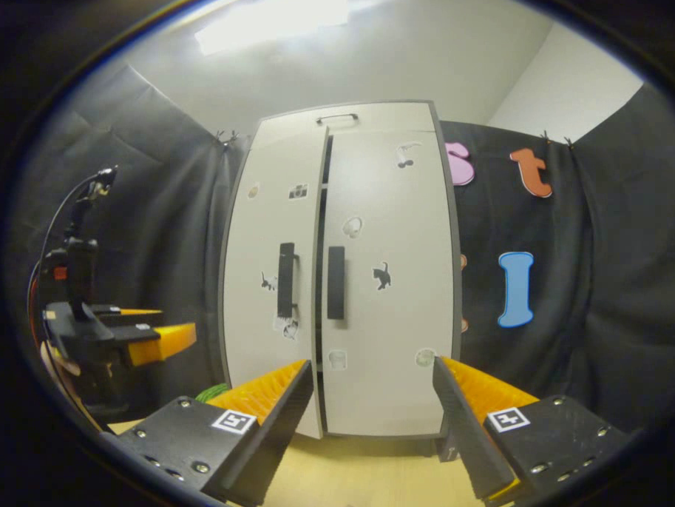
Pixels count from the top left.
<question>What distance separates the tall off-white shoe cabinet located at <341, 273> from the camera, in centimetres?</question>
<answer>44 cm</answer>
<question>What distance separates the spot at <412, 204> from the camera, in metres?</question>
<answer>0.45 m</answer>
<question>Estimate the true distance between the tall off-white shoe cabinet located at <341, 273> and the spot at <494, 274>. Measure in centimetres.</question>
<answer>59 cm</answer>
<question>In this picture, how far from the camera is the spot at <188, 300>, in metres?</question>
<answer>0.73 m</answer>
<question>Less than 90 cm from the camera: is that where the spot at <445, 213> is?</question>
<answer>Yes</answer>
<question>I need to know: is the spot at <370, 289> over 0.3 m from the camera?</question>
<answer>Yes</answer>
